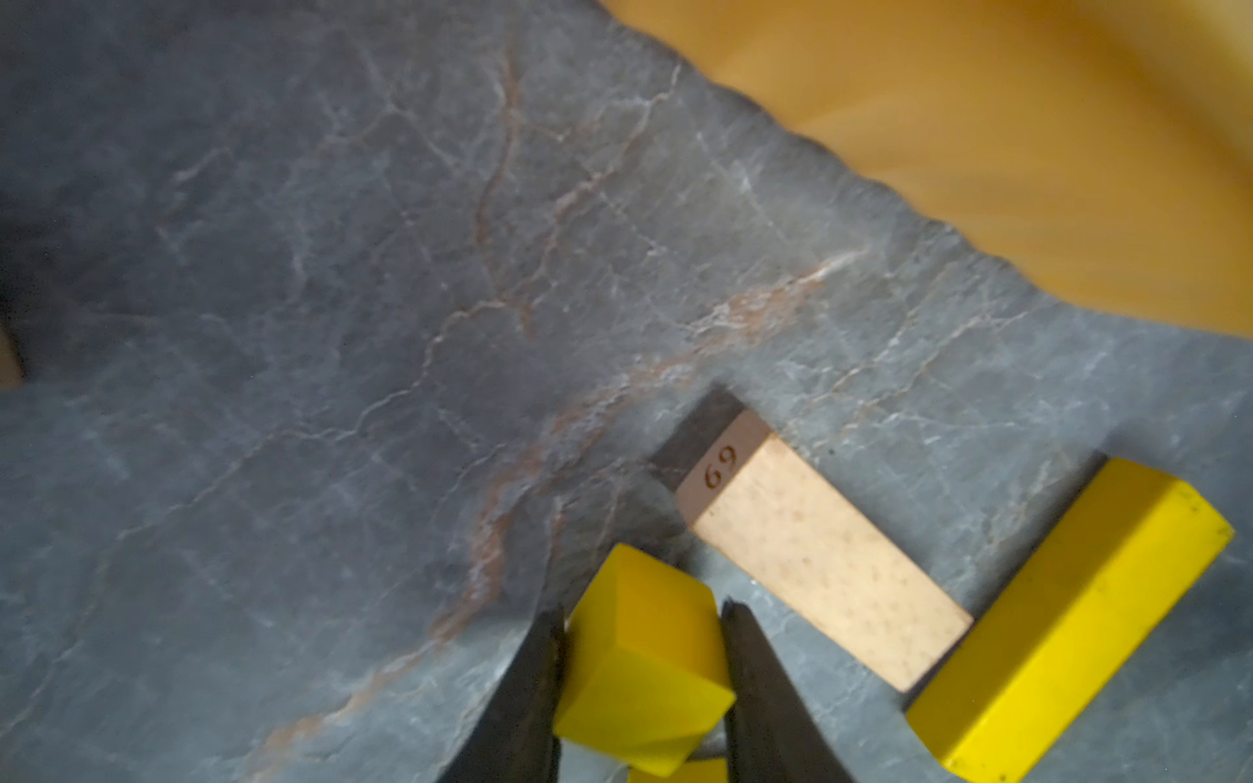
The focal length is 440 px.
[request] Does a 5 centimeters opening suffice to grasp the tan block at (x=820, y=549) across its width?
[reply] Yes.
[request] How far do you reckon the small yellow block at (x=645, y=657) is from the tan block at (x=820, y=549)?
[reply] 4.4 centimeters.
[request] Give me the depth of the small yellow block at (x=645, y=657).
[reply] 7.1 centimeters.
